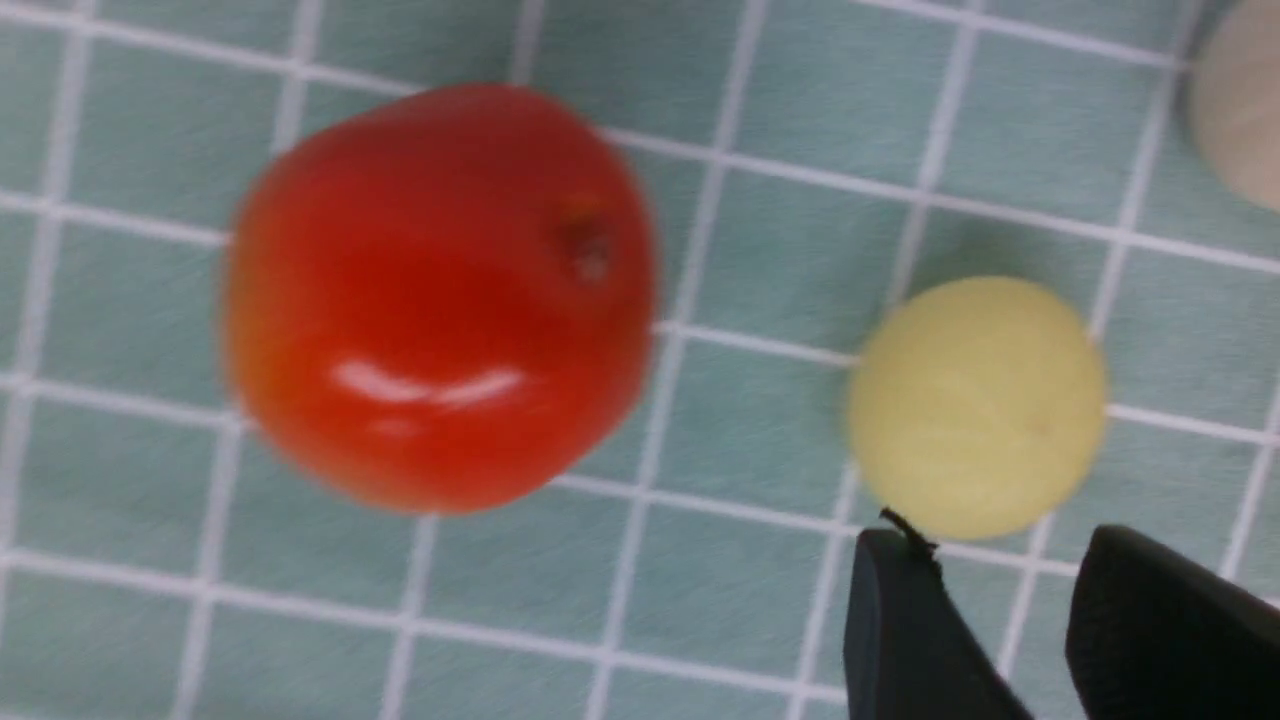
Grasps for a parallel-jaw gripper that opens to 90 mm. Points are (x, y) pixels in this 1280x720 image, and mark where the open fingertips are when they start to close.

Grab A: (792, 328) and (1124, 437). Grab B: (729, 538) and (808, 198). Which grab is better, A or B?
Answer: A

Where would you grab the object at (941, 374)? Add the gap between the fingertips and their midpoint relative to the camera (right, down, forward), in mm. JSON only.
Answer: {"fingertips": [[891, 557], [1017, 231]], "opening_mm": 78, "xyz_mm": [70, 6, 204]}

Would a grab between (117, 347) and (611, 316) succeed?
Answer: No

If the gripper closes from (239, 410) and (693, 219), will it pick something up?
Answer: Yes

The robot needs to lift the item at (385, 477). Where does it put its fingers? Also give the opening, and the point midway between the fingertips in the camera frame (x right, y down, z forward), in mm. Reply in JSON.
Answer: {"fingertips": [[420, 45], [497, 537]], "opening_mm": 90, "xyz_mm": [-33, -13, 165]}

